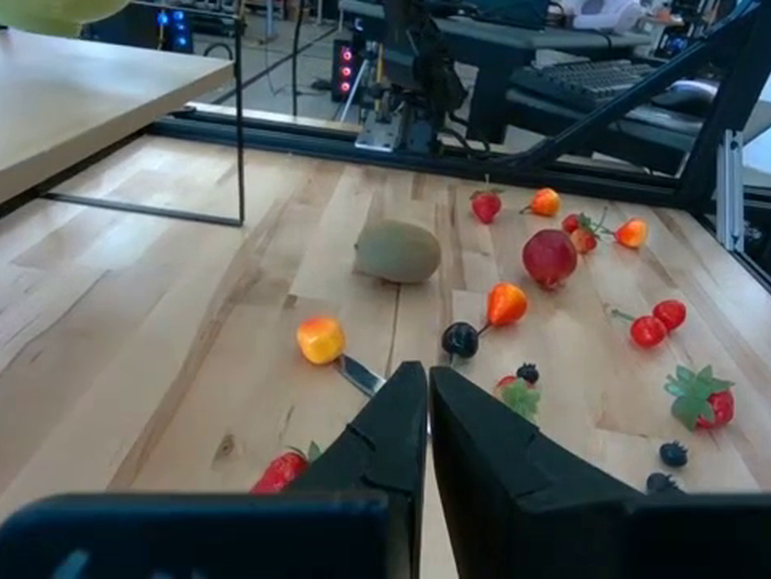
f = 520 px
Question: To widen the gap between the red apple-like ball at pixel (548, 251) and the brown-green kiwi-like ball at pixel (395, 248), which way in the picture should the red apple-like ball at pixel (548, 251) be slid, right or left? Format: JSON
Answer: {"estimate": "right"}

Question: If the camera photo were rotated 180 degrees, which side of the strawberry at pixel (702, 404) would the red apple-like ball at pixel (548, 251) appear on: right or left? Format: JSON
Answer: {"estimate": "right"}

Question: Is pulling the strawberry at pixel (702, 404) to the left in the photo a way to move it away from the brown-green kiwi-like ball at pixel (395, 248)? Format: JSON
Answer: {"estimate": "no"}

